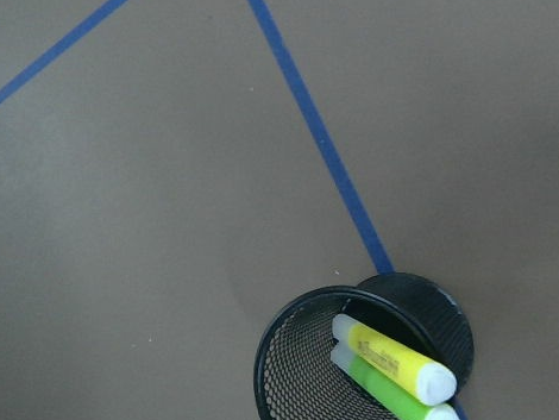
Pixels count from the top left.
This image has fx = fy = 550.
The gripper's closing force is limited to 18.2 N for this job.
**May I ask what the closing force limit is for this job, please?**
The closing force limit is 18.2 N.

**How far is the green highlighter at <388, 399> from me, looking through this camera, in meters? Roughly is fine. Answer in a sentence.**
I'd estimate 0.24 m.

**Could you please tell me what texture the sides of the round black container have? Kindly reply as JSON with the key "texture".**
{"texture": "mesh"}

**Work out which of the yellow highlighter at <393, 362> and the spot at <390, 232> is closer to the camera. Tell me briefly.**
Looks like the yellow highlighter at <393, 362>.

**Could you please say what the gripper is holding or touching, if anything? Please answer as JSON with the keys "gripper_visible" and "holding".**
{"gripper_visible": false, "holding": null}

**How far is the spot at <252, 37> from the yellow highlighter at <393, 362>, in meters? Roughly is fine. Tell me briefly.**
About 0.23 m.

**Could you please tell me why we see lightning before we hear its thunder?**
Light travels much faster than sound, so the flash reaches us first.

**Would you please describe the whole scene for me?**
A black mesh cup sits near the bottom of the view, with a yellow and a green marker-like stick with whitish ends inside it. The surface around it is a plain greyish brown, crossed by straight blue lines. Another dark round object is partly visible beside the cup.

